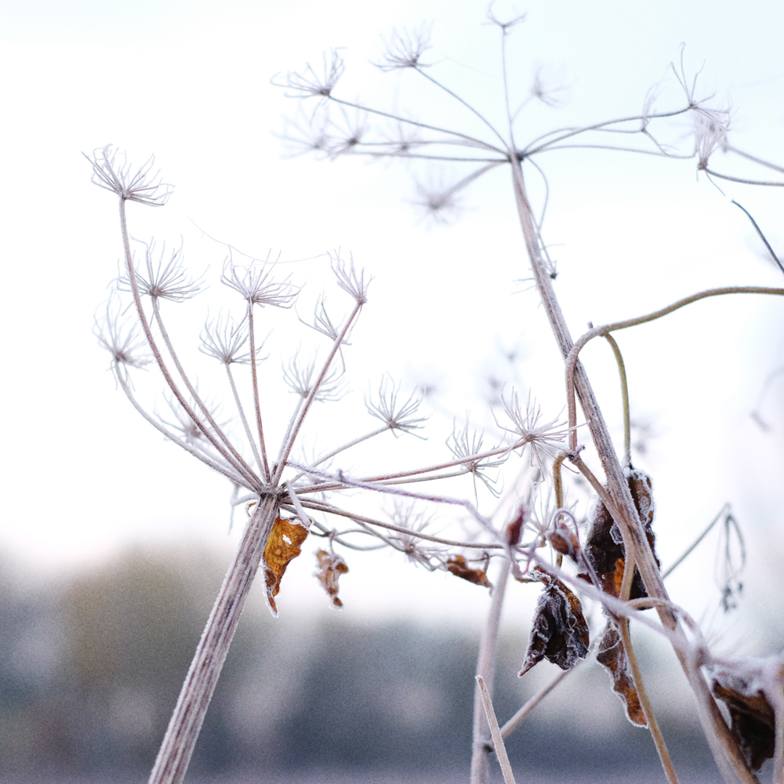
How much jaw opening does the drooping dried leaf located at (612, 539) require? 20 mm
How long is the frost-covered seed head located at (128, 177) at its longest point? 31 mm
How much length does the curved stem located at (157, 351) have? 94 mm
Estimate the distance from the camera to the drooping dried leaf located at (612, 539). 292 mm
